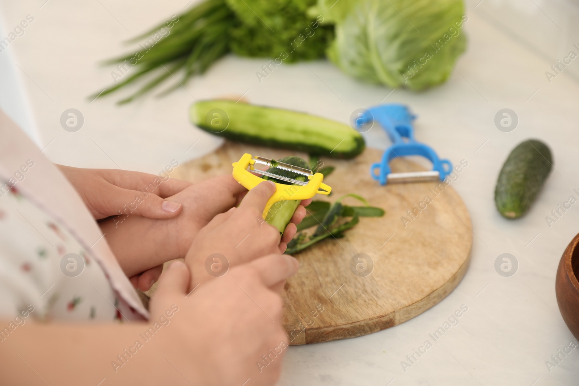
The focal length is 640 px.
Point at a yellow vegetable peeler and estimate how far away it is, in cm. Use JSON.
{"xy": [280, 187], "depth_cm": 45.9}
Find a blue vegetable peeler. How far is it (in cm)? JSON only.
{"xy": [401, 146], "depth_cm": 60.0}
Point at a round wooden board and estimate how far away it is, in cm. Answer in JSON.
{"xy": [385, 245], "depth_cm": 52.5}
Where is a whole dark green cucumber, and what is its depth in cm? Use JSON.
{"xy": [276, 128], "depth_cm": 62.5}
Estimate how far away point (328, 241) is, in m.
0.53
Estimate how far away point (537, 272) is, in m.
0.52
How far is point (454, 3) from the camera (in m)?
0.70
